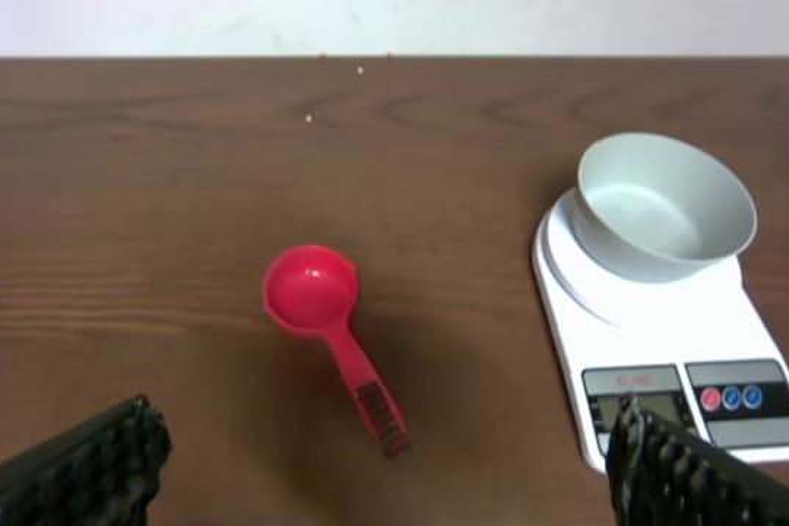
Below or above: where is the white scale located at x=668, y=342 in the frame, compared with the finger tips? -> above
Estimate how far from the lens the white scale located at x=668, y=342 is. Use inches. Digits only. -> 12.8
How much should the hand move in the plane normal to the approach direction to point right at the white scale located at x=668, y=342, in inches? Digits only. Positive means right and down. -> 7.5, 4.7
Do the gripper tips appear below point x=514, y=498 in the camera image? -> no
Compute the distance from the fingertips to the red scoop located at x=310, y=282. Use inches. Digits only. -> 10.4
